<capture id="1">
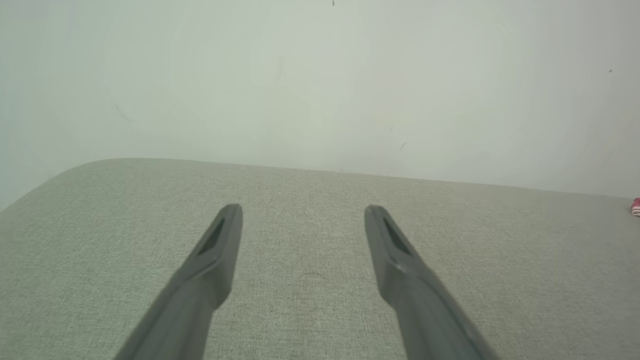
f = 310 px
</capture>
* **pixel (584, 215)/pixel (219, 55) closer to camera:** Pixel (584, 215)
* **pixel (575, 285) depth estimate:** 298 millimetres
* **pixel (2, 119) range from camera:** 554 millimetres
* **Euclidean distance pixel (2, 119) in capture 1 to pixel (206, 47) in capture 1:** 463 millimetres
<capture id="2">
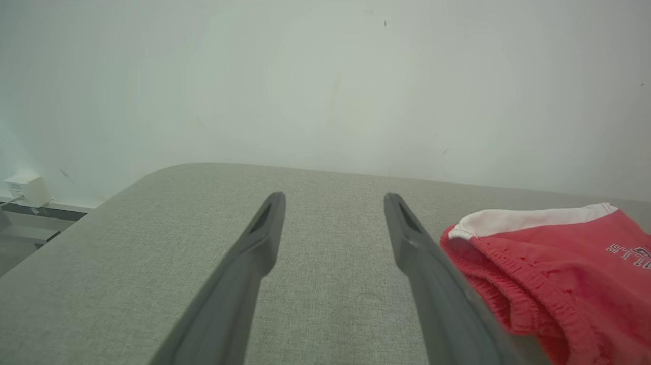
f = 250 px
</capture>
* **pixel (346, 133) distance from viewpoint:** 556 millimetres
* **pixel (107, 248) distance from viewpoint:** 249 millimetres
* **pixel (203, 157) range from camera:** 610 millimetres
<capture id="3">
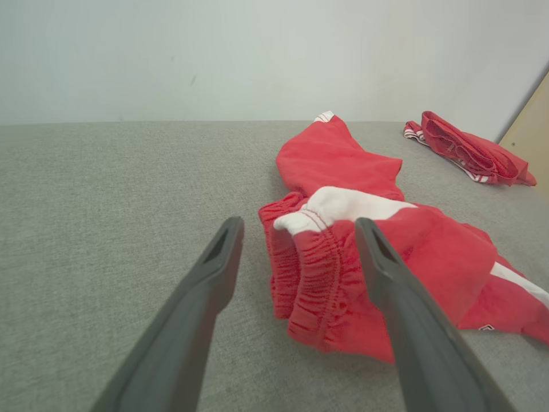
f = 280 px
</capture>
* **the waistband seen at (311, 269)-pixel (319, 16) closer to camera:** The waistband seen at (311, 269)
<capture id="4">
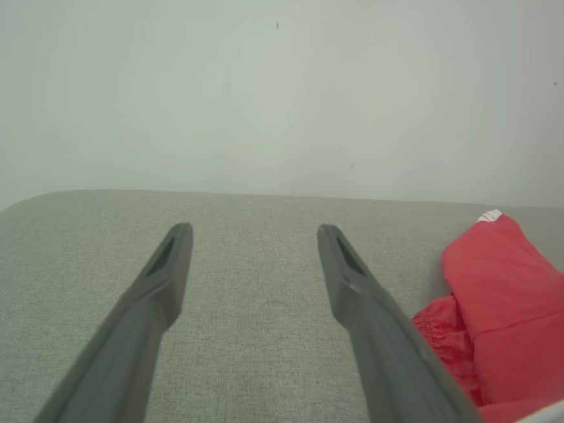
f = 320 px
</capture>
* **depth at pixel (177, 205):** 414 millimetres
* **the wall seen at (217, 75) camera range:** 543 millimetres
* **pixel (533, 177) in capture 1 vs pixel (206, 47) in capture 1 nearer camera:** Pixel (206, 47) in capture 1
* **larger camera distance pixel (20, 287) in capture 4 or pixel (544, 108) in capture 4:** Pixel (544, 108) in capture 4
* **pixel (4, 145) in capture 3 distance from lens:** 239 millimetres
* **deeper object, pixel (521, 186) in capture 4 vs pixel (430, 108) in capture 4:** Pixel (521, 186) in capture 4
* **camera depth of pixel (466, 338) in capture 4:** 226 millimetres
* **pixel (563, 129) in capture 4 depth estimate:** 688 millimetres
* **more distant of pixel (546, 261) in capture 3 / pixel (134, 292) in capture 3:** Pixel (546, 261) in capture 3
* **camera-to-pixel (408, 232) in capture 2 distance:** 86 millimetres
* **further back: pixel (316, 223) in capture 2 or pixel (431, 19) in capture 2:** Pixel (431, 19) in capture 2
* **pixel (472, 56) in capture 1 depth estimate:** 586 millimetres
